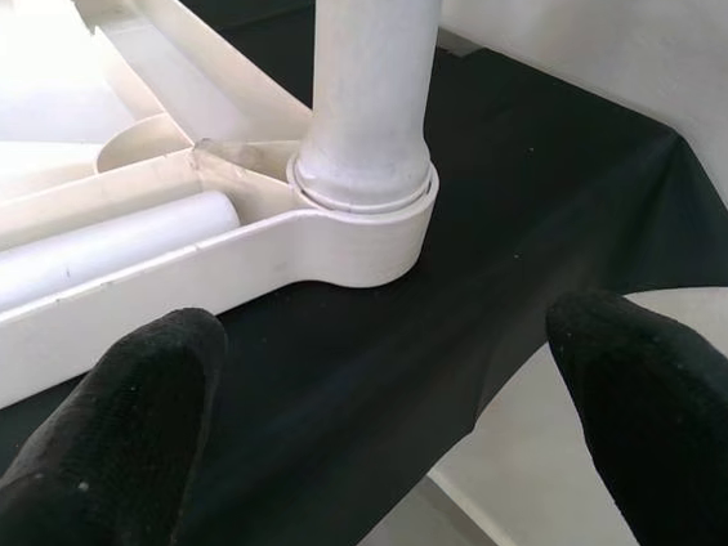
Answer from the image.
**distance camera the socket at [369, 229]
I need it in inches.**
7.3 in

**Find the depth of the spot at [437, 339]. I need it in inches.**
8.0 in

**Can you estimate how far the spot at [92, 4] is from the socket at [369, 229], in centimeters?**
29.0 cm

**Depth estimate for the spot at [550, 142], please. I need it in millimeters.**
301 mm

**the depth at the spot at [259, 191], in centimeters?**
20.0 cm

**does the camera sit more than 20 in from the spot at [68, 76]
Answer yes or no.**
no

